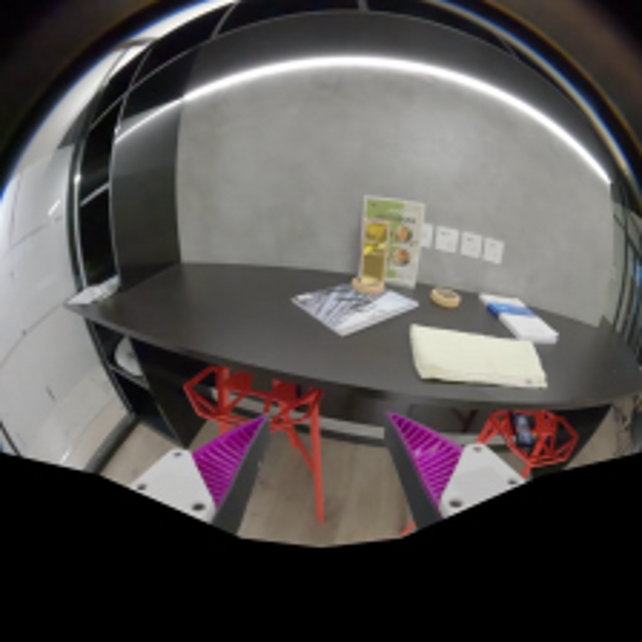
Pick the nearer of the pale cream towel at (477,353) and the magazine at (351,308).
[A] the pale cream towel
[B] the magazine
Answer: [A] the pale cream towel
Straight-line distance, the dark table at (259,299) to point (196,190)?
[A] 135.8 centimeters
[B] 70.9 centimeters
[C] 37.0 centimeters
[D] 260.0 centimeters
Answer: [B] 70.9 centimeters
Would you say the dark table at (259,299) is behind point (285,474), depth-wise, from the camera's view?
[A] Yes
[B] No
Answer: [B] No
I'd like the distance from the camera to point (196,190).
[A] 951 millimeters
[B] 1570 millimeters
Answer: [A] 951 millimeters
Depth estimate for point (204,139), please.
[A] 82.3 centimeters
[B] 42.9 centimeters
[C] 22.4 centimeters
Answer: [A] 82.3 centimeters
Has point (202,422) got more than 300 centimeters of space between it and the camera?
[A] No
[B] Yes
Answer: [A] No
